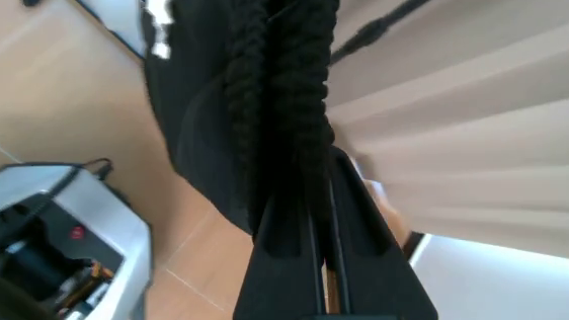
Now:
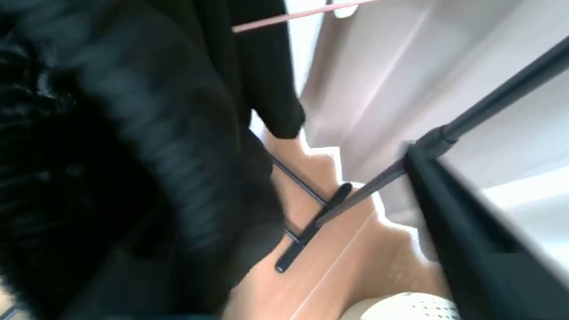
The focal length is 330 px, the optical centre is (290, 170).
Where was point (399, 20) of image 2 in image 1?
out of view
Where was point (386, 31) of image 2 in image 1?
out of view
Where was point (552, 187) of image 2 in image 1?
[432, 88]
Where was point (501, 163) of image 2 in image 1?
[403, 68]
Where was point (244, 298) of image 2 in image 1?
[174, 184]
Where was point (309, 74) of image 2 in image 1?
out of view
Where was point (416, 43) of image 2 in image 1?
out of view
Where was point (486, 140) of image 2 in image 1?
[395, 48]
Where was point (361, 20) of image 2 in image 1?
out of view
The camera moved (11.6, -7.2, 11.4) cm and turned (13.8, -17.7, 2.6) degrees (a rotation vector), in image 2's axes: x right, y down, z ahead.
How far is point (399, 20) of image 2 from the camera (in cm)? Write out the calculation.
Same point in image 1: out of view, so can't triangulate
Depth by eye ≈ 58.0 cm
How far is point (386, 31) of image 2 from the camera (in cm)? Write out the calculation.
Same point in image 1: out of view, so can't triangulate
Depth by eye ≈ 61.2 cm
